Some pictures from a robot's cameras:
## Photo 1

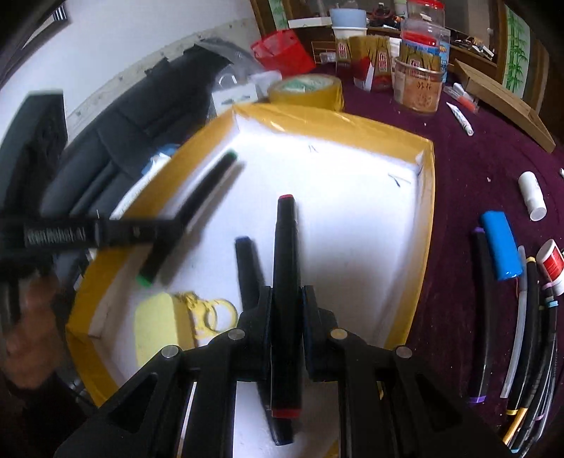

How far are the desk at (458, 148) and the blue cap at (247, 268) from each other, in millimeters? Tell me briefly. About 302 mm, straight-line.
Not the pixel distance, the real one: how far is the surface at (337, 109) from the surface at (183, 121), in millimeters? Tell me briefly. approx 938 mm
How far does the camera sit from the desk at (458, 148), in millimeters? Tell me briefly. It's roughly 202 mm from the lens.
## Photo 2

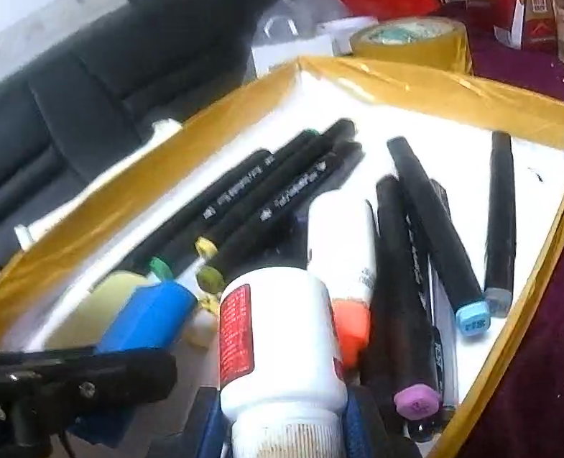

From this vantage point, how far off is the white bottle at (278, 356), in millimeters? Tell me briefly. The white bottle at (278, 356) sits about 107 mm away.
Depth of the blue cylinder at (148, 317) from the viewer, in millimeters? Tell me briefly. The camera is 149 mm from the blue cylinder at (148, 317).
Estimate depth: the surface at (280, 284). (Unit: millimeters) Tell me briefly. It's roughly 122 mm from the lens.
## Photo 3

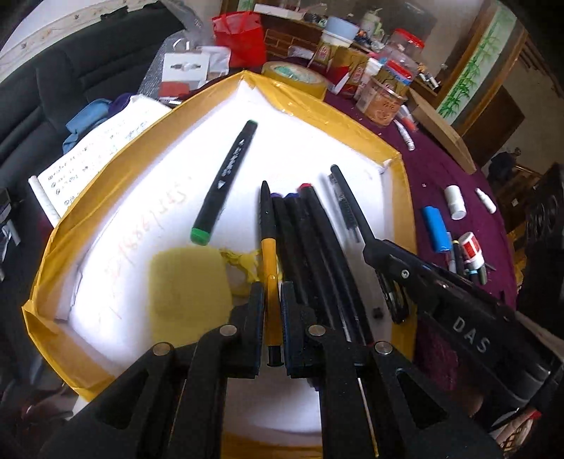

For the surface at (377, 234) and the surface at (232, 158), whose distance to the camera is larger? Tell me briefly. The surface at (377, 234), by depth.
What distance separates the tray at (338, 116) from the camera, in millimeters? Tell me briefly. About 230 mm from the camera.
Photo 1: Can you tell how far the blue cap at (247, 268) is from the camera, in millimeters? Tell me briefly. It's roughly 143 mm from the lens.
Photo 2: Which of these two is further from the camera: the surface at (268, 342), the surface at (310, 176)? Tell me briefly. That's the surface at (310, 176).
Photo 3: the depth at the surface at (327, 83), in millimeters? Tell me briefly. Estimated at 279 mm.
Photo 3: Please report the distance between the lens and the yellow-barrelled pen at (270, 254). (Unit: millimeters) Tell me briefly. I'd estimate 137 mm.
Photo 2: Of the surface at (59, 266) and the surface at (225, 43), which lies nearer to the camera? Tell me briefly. The surface at (59, 266) sits closer.
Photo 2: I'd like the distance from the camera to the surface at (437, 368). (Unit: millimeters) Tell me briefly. Approximately 142 mm.
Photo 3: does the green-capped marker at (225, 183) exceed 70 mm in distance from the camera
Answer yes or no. Yes.
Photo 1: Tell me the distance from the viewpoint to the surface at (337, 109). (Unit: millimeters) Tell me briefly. The camera is 251 mm from the surface at (337, 109).
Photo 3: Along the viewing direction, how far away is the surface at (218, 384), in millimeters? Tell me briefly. The surface at (218, 384) sits about 53 mm away.
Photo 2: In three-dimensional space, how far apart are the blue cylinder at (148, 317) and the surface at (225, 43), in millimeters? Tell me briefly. 1220 mm or so.
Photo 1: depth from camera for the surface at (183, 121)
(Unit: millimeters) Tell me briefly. About 881 mm from the camera.
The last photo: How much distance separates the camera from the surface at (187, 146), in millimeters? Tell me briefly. Around 173 mm.
